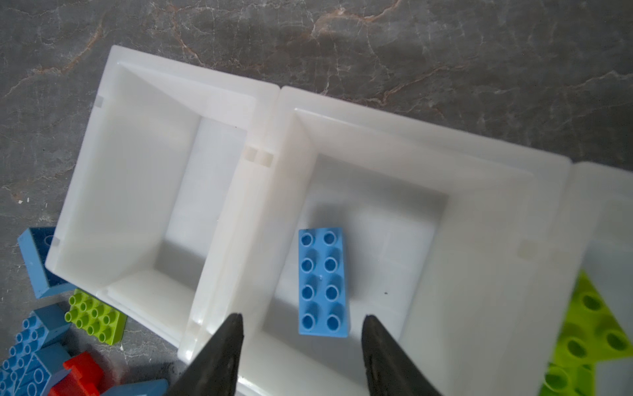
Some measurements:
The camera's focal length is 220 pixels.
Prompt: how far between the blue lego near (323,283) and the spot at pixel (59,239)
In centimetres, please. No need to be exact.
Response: The vector from the blue lego near (323,283) to the spot at pixel (59,239) has a length of 17 cm.

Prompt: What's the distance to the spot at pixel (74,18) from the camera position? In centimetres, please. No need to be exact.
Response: The spot at pixel (74,18) lies at roughly 27 cm from the camera.

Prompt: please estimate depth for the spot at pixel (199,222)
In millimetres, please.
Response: In camera coordinates, the spot at pixel (199,222) has a depth of 203 mm.

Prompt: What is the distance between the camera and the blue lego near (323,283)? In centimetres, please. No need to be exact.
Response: From where the picture was taken, the blue lego near (323,283) is about 15 cm away.

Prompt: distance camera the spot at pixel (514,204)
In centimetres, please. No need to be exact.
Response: Measured from the camera, the spot at pixel (514,204) is 9 cm away.

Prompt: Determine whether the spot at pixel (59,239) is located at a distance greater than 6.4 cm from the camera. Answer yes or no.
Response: Yes.

